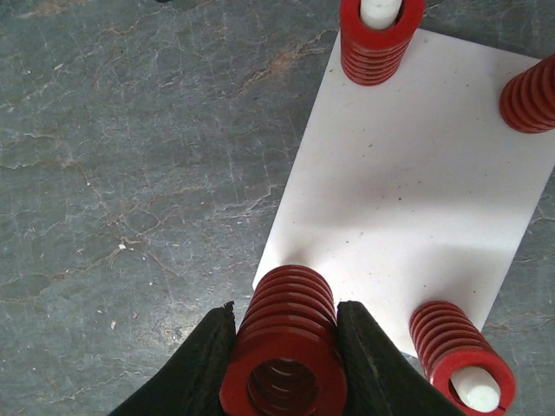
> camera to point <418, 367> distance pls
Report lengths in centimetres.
18.5 centimetres
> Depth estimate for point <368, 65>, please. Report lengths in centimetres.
14.5 centimetres
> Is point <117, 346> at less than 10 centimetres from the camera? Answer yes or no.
no
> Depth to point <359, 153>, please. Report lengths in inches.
7.0 inches
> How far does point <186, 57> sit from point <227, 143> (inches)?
2.3 inches
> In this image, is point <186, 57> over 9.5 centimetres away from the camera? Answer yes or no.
yes
